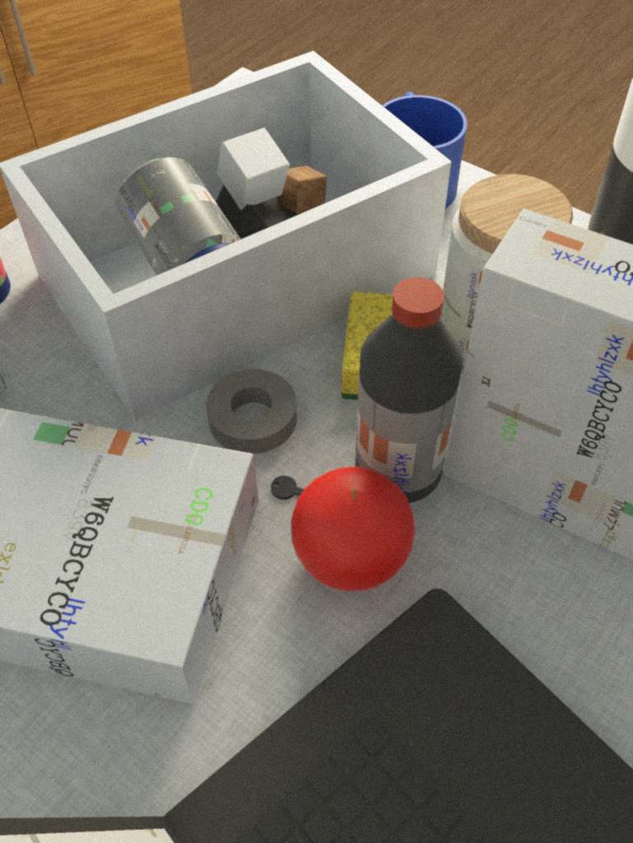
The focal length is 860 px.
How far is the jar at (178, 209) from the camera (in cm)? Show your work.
True size: about 6.7 cm
Endpoints: (134, 238), (208, 191)
Size in the image = sqrt((208 - 134)^2 + (238 - 191)^2) = 88 px
Distance from the camera = focal length * true size / size in the image = 860 * 6.7 / 88 = 65.5 cm
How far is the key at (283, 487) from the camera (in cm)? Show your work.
True size: about 2.1 cm
Endpoints: (270, 487), (299, 487)
Size in the image = 299 - 270 = 29 px
Distance from the camera = focal length * true size / size in the image = 860 * 2.1 / 29 = 62.3 cm
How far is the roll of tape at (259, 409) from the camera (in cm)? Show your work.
True size: about 6.9 cm
Endpoints: (207, 418), (296, 404)
Size in the image = sqrt((296 - 207)^2 + (418 - 404)^2) = 90 px
Distance from the camera = focal length * true size / size in the image = 860 * 6.9 / 90 = 65.9 cm
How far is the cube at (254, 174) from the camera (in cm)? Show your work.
True size: about 5.4 cm
Endpoints: (240, 136), (265, 200)
Size in the image = sqrt((265 - 240)^2 + (200 - 136)^2) = 69 px
Distance from the camera = focal length * true size / size in the image = 860 * 5.4 / 69 = 67.3 cm
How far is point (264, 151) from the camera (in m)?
0.70
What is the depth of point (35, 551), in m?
0.54
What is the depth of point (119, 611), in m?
0.52
